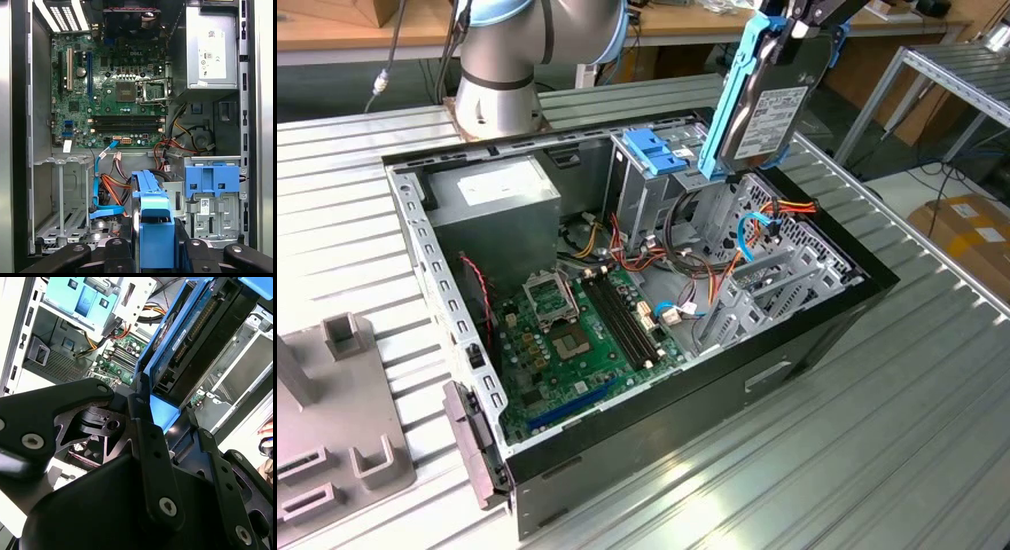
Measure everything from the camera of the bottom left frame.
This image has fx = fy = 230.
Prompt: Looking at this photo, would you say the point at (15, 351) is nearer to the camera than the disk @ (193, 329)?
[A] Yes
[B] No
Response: B

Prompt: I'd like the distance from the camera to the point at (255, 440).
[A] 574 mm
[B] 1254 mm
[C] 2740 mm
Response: A

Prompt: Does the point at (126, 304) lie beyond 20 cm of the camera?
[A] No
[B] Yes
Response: B

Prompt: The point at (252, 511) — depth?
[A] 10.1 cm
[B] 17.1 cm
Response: A

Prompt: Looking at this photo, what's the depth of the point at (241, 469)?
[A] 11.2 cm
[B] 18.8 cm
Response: A

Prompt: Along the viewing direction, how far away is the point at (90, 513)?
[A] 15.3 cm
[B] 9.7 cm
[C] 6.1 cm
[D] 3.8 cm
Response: C

